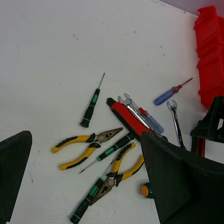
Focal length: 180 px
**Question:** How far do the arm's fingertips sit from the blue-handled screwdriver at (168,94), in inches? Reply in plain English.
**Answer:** Straight-line range from the fingertips to the blue-handled screwdriver at (168,94): 15.5 inches.

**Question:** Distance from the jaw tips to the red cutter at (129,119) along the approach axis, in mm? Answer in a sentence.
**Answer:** The approach depth from the fingertips to the red cutter at (129,119) is about 174 millimeters.

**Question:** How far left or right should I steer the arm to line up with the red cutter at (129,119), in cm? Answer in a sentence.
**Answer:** Centering the tool tip on the red cutter at (129,119) calls for a sideways translation of 8.9 centimeters to the right.

